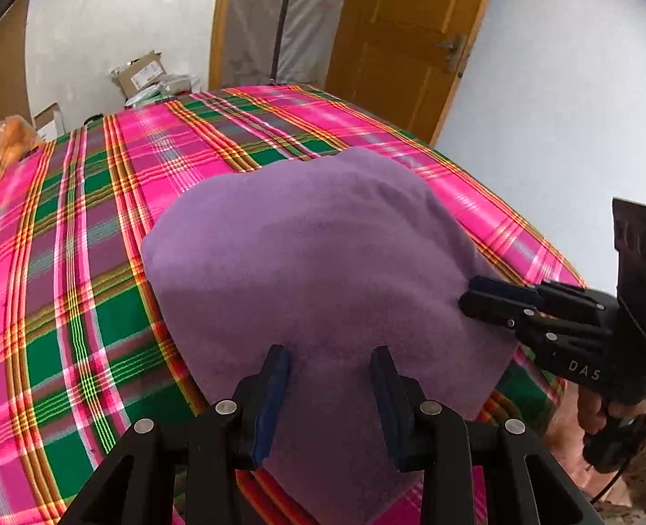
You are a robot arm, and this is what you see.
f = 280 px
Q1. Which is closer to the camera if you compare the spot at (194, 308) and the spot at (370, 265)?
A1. The spot at (194, 308) is the nearer one.

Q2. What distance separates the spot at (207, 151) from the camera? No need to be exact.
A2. Depth: 0.30 metres.

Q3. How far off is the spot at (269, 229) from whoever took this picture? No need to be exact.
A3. I'd say 0.16 metres.

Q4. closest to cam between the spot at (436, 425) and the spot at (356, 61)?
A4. The spot at (436, 425) is closest.

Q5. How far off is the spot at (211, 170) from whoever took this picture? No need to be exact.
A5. The depth is 0.27 metres.

